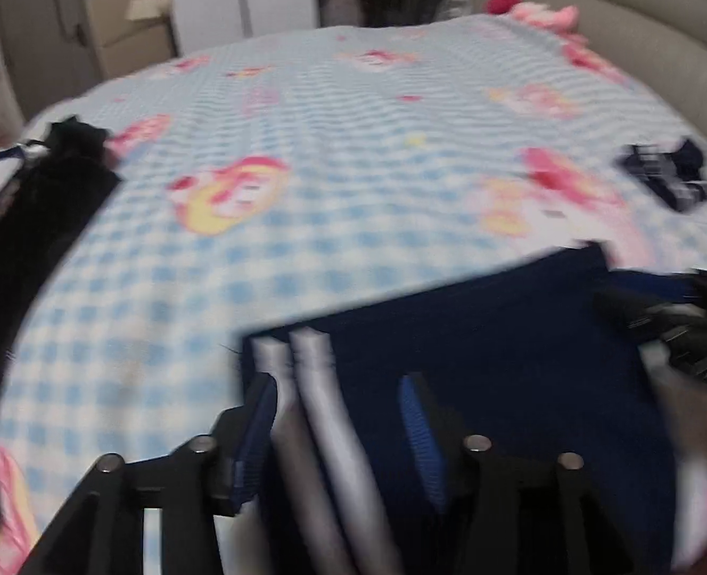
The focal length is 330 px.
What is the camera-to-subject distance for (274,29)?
1337 mm

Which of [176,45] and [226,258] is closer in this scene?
[226,258]

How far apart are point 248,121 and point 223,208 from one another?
22.2cm

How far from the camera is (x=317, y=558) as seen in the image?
9.5 cm

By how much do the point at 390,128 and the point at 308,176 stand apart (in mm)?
140

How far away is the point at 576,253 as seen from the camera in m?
0.200

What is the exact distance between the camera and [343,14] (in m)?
1.387

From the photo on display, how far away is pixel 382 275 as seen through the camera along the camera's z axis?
7.75 inches

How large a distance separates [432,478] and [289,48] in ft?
3.289

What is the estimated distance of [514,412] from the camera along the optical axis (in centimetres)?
13.4

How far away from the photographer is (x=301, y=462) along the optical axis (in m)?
0.122

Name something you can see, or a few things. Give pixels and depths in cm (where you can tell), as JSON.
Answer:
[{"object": "navy garment", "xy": [504, 342], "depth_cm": 16.0}, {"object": "grey headboard", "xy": [638, 33]}, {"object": "blue-checked cartoon blanket", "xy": [345, 156], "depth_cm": 29.8}]

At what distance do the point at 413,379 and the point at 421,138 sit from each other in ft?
0.936

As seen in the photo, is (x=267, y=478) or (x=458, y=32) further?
(x=458, y=32)

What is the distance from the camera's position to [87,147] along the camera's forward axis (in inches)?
11.14

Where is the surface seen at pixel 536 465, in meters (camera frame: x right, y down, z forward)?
(0.049, 0.046, 0.067)

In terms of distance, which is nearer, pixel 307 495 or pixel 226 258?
pixel 307 495

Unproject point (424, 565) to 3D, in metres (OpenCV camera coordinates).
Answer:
(0.029, 0.107, 0.091)
